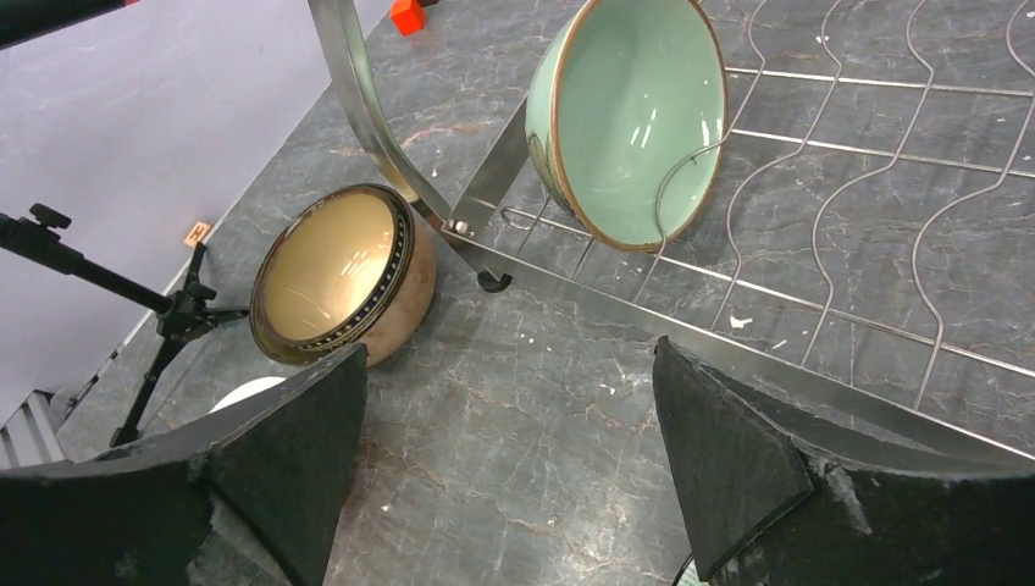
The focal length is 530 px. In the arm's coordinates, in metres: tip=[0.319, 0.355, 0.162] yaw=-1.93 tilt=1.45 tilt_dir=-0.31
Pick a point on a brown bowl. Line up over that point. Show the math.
Brown bowl: pixel (343, 292)
Spot straight below the gripper: (630, 470)
Error right in the picture ≈ -0.180 m
Error up in the picture ≈ 0.131 m
Picture right, in the arm's axes = (cos(yaw), sin(yaw)) = (cos(-1.93), sin(-1.93)) = (-0.352, -0.936)
Picture up, in the arm's axes = (-sin(yaw), cos(yaw)) = (0.936, -0.352)
Move = error right * picture right + error up * picture up = -0.180 * (-0.352, -0.936) + 0.131 * (0.936, -0.352) = (0.186, 0.122) m
Goal = tip + move = (0.319, 0.355) + (0.186, 0.122) = (0.505, 0.477) m
Length of the move = sqrt(0.186^2 + 0.122^2) = 0.222 m
Lined up to begin with (within 0.02 m)? 0.222 >= 0.02, so no
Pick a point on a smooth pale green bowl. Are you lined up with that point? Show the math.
Smooth pale green bowl: pixel (626, 92)
Spot straight below the gripper: (630, 470)
Error right in the picture ≈ 0.039 m
Error up in the picture ≈ 0.162 m
Picture right, in the arm's axes = (cos(yaw), sin(yaw)) = (cos(-1.93), sin(-1.93)) = (-0.352, -0.936)
Picture up, in the arm's axes = (-sin(yaw), cos(yaw)) = (0.936, -0.352)
Move = error right * picture right + error up * picture up = 0.039 * (-0.352, -0.936) + 0.162 * (0.936, -0.352) = (0.138, -0.094) m
Goal = tip + move = (0.319, 0.355) + (0.138, -0.094) = (0.457, 0.261) m
Length of the move = sqrt(0.138^2 + (-0.094)^2) = 0.167 m
Lined up (within 0.02 m)? 0.167 >= 0.02, so no
